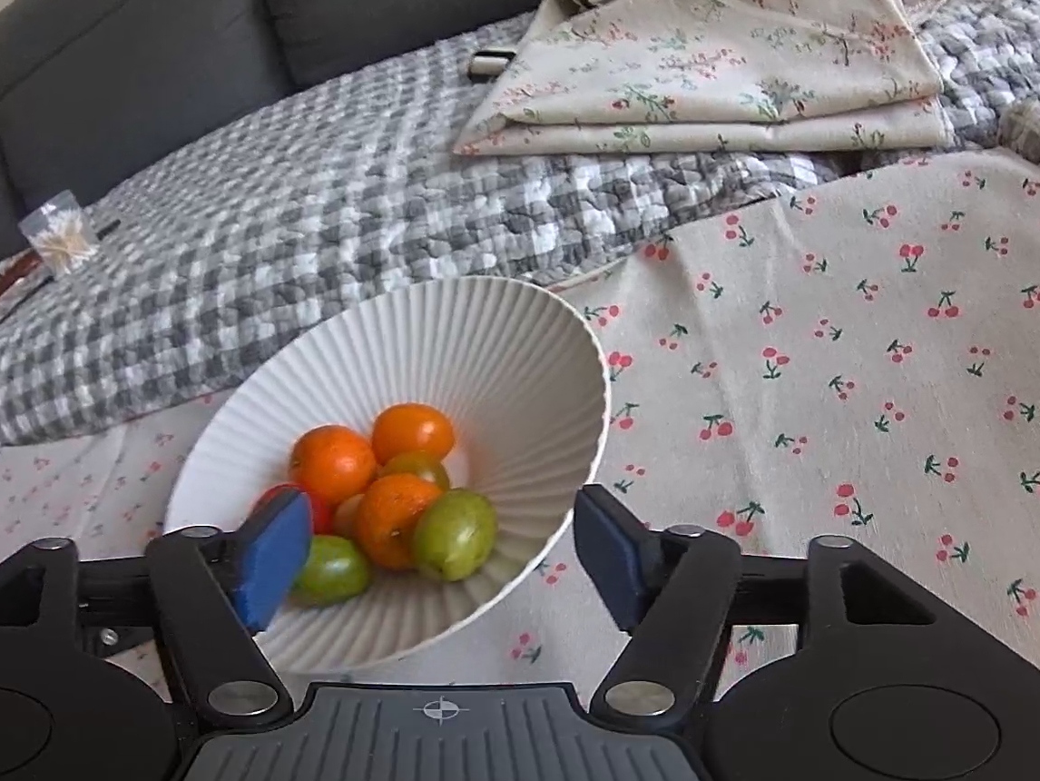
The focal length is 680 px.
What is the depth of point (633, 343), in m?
0.32
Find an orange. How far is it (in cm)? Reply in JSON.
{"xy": [394, 502], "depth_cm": 24.5}
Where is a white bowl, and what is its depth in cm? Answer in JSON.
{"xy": [499, 354], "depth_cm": 31.6}
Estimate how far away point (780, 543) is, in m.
0.21
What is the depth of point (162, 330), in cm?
46.2
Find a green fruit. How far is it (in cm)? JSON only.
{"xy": [454, 535], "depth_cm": 22.0}
